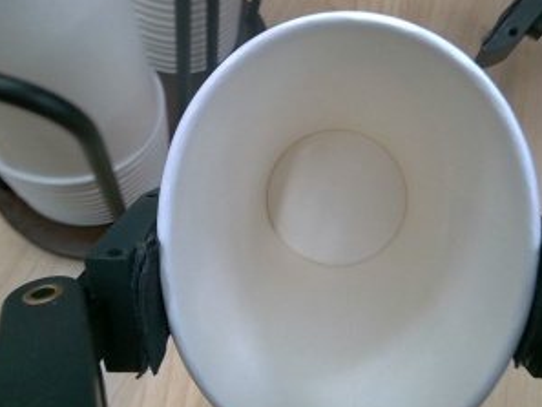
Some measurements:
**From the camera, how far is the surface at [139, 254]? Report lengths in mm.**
70

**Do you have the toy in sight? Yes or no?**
no

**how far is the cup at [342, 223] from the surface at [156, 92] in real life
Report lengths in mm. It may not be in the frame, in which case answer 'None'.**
96

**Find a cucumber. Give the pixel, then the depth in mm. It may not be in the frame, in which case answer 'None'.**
None

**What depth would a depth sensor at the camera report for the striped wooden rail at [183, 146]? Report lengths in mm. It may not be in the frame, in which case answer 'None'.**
None

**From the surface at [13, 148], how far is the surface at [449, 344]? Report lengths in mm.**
149

